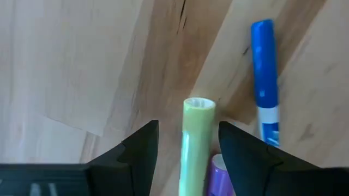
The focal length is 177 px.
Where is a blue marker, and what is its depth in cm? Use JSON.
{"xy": [264, 82], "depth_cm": 9.3}
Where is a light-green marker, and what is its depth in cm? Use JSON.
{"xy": [192, 142], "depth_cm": 10.5}
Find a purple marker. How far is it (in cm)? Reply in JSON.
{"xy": [218, 175], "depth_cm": 11.5}
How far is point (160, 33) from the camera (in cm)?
9.7
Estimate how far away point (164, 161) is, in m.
0.126
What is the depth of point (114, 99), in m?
0.112
